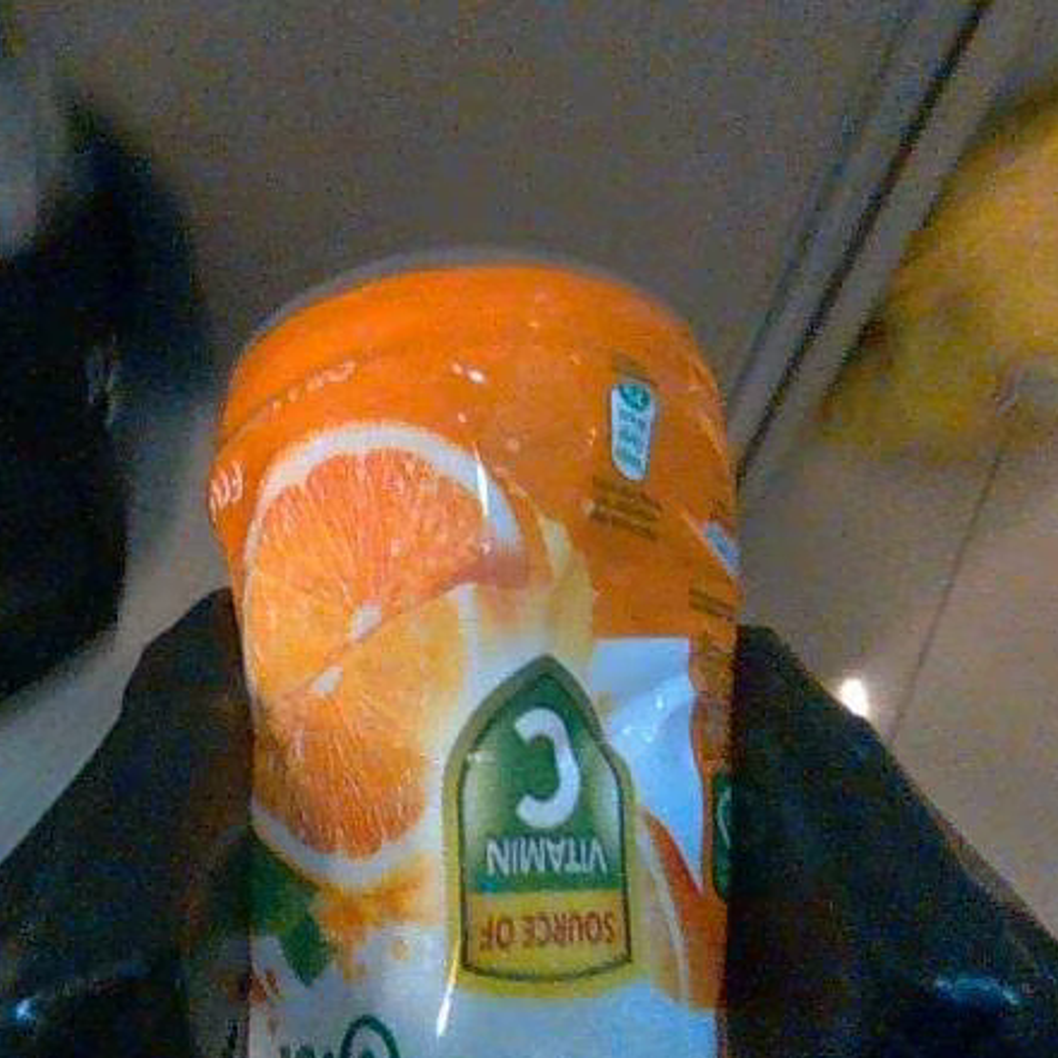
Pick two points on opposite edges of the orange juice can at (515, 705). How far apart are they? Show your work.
True size ≈ 3.7 cm
Opposite edges: (255, 705), (725, 705)
Size in the image = 725 − 255 = 470 px
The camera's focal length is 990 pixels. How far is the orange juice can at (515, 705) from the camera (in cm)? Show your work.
Depth = focal length × true size ÷ size in the image = 990 × 3.7 ÷ 470 = 7.8 cm
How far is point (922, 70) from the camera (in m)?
0.362
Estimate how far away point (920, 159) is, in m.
0.382
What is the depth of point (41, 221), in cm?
61.5
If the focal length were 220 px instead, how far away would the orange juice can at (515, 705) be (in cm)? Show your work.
Depth = focal length × true size ÷ size in the image = 220 × 3.7 ÷ 470 = 1.7 cm
